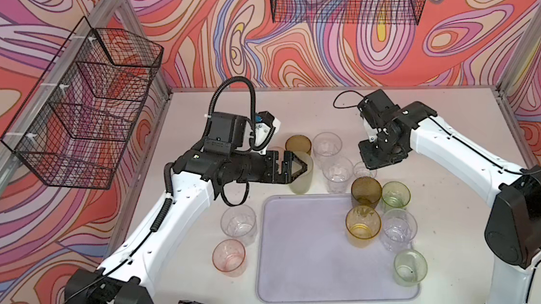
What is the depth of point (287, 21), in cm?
107.7
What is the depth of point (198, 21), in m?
1.062
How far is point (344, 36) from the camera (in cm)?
111.7
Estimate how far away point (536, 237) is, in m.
0.510
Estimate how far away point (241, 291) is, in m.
0.828
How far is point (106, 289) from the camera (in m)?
0.440
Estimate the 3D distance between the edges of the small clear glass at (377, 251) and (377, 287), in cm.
8.0
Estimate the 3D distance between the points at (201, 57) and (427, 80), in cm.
77.9
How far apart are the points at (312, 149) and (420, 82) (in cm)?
51.1
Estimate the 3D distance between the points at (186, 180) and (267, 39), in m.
0.674
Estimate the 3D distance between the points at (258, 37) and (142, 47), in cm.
35.4
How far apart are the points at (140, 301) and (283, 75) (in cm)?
91.0
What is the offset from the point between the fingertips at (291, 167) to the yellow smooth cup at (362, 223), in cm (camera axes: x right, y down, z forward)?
17.5, 15.9, 11.3
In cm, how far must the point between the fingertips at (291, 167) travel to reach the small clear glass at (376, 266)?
32.3
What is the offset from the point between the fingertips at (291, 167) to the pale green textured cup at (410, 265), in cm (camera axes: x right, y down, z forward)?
28.1, 24.0, 4.4
